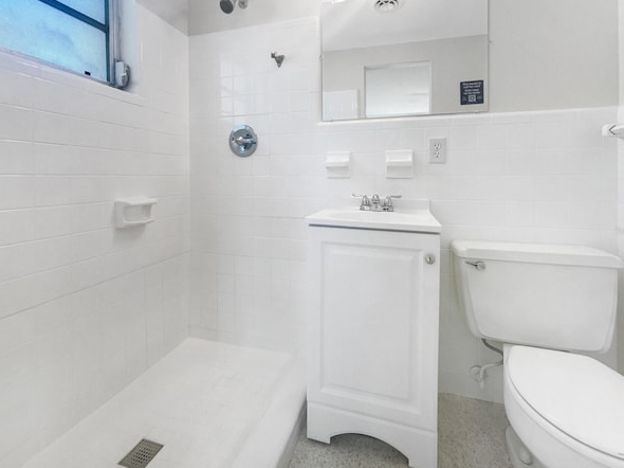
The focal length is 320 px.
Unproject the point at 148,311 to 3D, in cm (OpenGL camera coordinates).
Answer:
(-85, -41, -168)

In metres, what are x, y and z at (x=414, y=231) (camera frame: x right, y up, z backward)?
(0.36, 0.01, -1.10)

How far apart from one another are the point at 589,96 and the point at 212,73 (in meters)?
1.88

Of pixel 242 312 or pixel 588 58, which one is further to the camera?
pixel 242 312

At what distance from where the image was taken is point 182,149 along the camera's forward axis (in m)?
1.88

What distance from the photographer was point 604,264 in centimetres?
113

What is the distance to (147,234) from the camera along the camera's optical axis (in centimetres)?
165

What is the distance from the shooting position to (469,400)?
153 centimetres

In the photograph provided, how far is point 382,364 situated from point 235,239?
1109mm

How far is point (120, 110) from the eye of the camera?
1.45 m

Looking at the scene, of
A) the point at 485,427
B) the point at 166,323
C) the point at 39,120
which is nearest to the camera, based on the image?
the point at 39,120

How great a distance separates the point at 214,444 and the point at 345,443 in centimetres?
52

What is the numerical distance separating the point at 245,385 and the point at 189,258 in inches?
33.2

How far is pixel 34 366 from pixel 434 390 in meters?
1.42

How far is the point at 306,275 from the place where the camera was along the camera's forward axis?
1769mm

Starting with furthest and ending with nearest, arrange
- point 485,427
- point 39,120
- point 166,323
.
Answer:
point 166,323
point 485,427
point 39,120

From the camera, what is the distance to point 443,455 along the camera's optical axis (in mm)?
1238

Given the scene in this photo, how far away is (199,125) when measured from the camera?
191cm

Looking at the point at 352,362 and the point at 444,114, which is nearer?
the point at 352,362

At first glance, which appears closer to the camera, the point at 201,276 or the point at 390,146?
the point at 390,146

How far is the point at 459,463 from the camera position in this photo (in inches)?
47.3

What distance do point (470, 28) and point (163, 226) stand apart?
1.82 metres

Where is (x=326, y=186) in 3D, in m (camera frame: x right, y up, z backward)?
(0.08, 0.25, -1.68)
